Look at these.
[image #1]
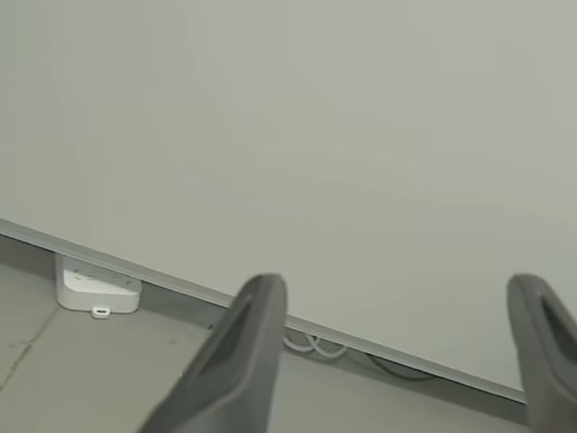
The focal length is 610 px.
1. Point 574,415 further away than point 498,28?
no
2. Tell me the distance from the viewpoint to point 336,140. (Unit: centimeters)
66.6 centimetres
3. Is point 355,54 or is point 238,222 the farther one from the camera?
point 238,222
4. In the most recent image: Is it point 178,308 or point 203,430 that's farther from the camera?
point 178,308
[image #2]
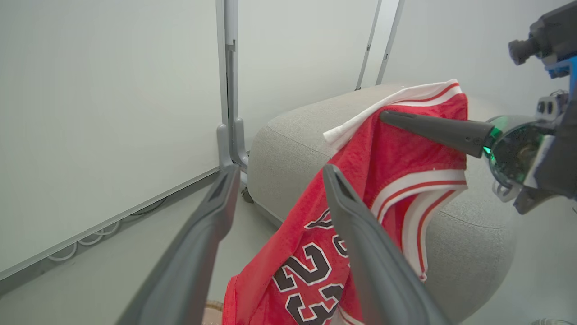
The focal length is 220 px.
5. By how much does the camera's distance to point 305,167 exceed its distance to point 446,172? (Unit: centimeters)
29.5 centimetres
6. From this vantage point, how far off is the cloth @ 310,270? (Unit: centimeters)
24.0 centimetres
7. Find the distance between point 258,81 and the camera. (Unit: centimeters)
82.0 centimetres
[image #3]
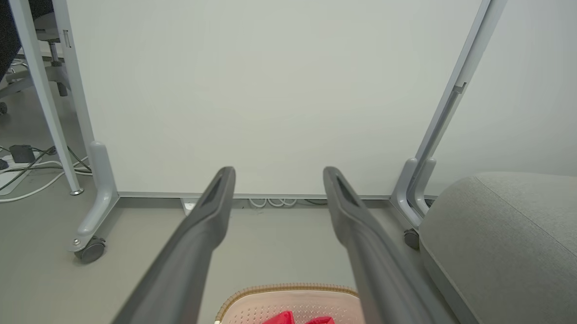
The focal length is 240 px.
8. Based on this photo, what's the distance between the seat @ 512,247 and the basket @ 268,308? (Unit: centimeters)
46.6 centimetres
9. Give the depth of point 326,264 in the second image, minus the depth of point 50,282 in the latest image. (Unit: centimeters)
-28.7 centimetres
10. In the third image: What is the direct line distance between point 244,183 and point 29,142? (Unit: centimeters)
99.4 centimetres
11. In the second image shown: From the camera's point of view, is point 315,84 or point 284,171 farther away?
point 315,84
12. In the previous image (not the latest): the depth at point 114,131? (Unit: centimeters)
51.2 centimetres
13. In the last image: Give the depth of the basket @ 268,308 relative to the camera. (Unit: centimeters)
45.7 centimetres
